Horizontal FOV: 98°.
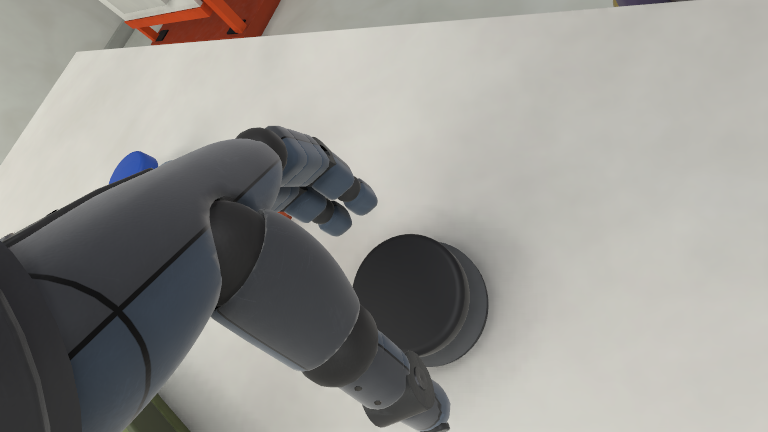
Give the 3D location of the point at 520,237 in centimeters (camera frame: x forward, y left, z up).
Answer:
(20.0, -8.2, -1.3)

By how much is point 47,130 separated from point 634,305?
101.6 centimetres

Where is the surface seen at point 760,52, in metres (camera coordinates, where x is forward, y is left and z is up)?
(0.179, -0.201, 0.087)

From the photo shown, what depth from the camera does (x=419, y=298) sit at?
17.3 centimetres

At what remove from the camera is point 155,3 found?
1937 mm

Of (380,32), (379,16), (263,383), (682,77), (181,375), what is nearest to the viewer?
(682,77)

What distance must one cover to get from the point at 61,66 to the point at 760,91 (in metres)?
4.369

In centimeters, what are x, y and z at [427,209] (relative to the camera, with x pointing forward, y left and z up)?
(23.5, -3.1, 0.5)

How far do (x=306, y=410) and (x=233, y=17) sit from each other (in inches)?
90.05

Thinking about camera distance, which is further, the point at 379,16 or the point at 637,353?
the point at 379,16

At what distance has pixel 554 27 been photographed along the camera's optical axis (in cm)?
24.1

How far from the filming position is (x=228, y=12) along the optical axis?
1905mm

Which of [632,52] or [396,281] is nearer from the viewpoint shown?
[396,281]

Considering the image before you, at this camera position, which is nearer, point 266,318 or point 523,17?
point 266,318

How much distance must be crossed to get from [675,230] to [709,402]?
0.077 m

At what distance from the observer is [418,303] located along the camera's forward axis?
172 mm

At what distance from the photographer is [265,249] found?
6.9 cm

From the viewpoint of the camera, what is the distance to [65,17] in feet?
9.653

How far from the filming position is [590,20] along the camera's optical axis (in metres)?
0.230

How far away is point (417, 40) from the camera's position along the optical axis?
300 millimetres

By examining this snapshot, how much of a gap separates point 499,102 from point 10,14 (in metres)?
4.233

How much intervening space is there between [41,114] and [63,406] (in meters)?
1.077

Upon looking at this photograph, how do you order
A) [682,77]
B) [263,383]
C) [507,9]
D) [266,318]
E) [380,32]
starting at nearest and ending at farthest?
[266,318] → [682,77] → [263,383] → [380,32] → [507,9]
